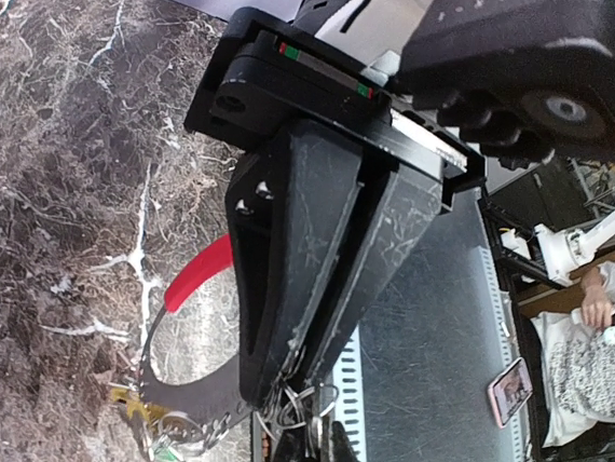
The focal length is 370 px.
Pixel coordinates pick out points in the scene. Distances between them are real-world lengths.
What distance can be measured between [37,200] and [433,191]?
1.007ft

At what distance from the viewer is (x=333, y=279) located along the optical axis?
101mm

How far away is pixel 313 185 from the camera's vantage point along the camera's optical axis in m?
0.091

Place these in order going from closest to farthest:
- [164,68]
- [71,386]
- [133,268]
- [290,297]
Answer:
[290,297] → [71,386] → [133,268] → [164,68]

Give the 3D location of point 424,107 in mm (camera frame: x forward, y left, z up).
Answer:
(70, -24, 25)

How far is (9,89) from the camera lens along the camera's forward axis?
0.888 ft

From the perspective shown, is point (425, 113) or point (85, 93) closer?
point (425, 113)

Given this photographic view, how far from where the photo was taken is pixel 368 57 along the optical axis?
0.098 metres

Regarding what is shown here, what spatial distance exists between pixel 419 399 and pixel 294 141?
40.6cm

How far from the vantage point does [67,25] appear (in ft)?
1.117

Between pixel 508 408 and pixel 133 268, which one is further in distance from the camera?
pixel 508 408

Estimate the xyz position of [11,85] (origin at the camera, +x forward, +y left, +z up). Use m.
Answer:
(0.273, 0.300, 0.150)

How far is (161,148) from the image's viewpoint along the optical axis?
35.2 centimetres

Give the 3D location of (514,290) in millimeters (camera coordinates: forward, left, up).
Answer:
(672, -423, -120)

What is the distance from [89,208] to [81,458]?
0.203 metres

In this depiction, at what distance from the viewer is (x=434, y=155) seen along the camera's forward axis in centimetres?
10.7

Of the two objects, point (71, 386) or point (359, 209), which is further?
point (71, 386)

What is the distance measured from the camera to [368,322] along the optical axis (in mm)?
406

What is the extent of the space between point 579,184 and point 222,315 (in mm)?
7168

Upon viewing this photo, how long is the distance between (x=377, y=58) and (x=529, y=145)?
0.168 ft

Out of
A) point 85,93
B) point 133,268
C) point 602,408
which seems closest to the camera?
point 133,268

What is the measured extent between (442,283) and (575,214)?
17.965ft

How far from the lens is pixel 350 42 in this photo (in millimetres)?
95
